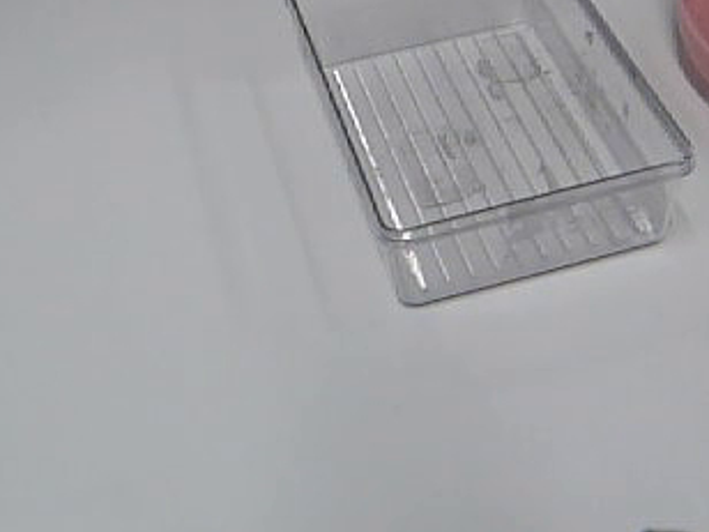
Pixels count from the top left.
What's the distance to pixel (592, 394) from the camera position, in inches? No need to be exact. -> Around 17 inches.
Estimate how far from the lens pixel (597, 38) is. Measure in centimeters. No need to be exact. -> It's 52 centimeters away.
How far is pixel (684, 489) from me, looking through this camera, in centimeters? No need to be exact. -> 40 centimeters.
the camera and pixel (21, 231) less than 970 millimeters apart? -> Yes
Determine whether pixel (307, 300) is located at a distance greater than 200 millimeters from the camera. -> Yes
